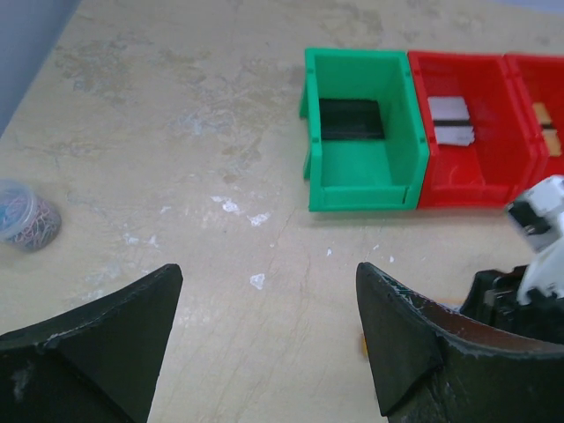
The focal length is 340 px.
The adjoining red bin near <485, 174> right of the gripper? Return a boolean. true
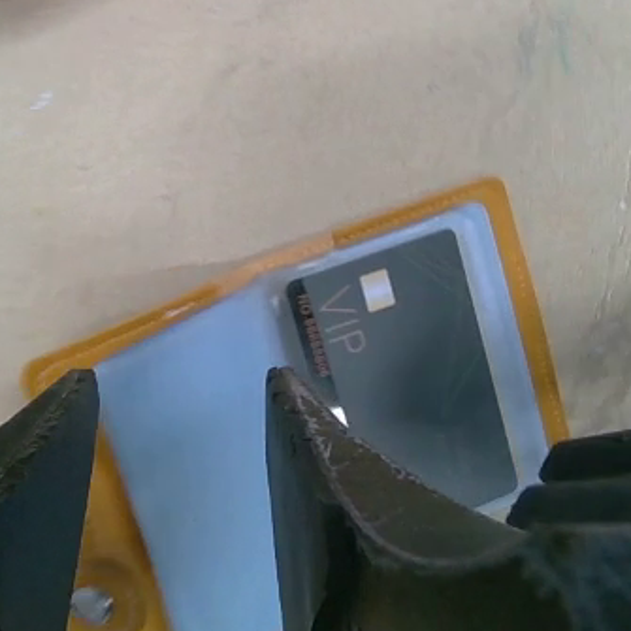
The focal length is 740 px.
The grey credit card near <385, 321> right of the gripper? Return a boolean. true
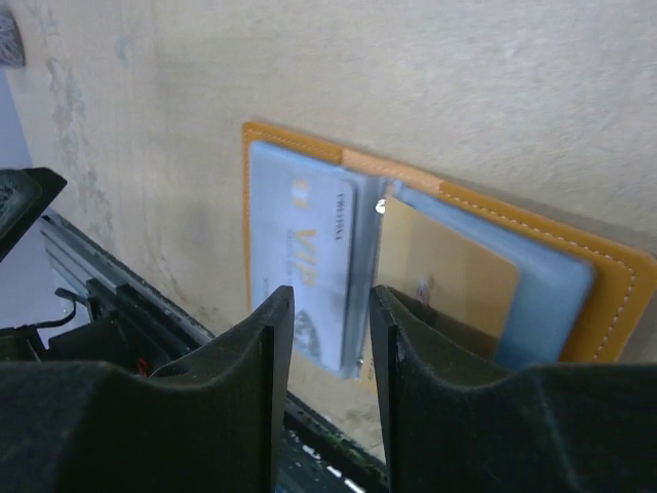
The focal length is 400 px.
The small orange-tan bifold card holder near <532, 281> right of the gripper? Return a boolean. true
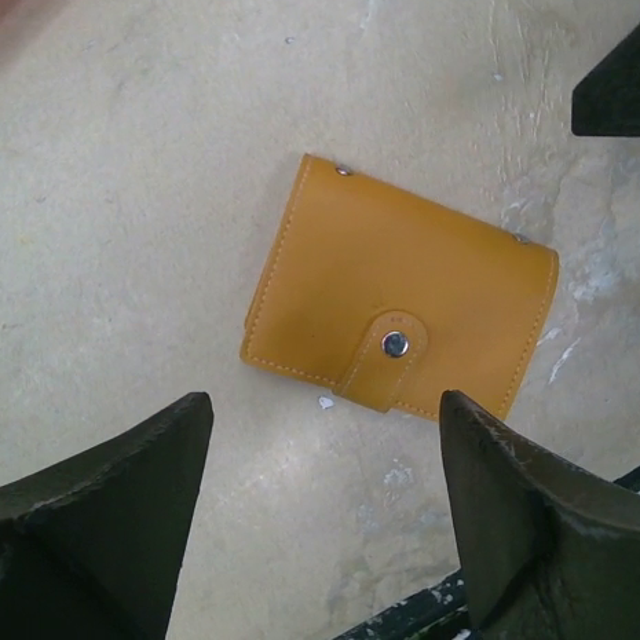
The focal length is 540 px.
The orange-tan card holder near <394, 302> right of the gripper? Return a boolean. true
